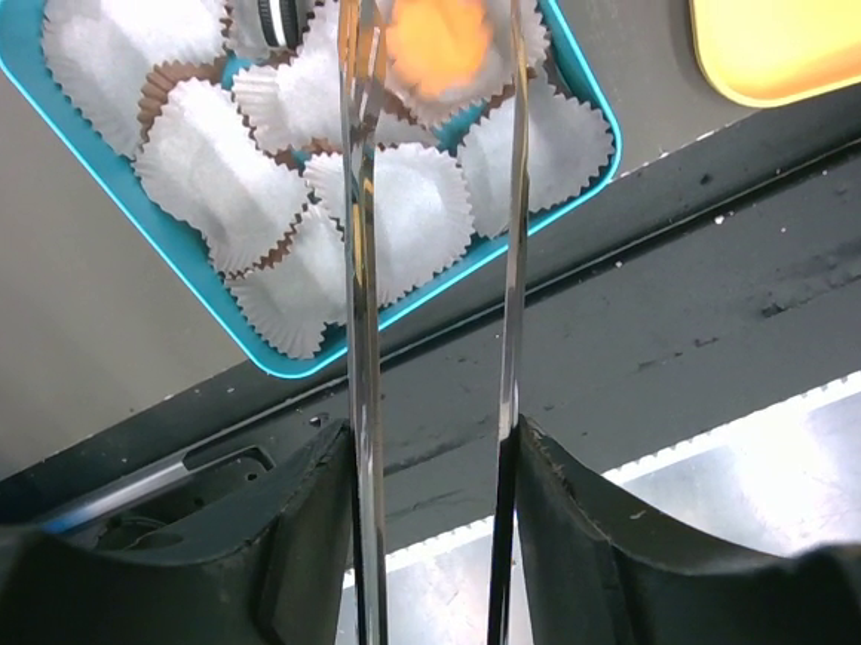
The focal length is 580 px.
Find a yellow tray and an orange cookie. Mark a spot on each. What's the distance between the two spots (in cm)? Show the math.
Yellow tray: pixel (769, 52), depth ≈ 25.8 cm
Orange cookie: pixel (437, 37), depth ≈ 24.2 cm
Gap in the image plane ≈ 15.0 cm
Depth gap = 25.8 - 24.2 = 1.6 cm
Distance = √(gap in the image plane² + depth gap²) = √(15.0² + 1.6²) = 15.1 cm
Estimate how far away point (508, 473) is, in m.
0.150
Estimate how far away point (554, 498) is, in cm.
9.8
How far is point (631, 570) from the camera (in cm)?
6.0
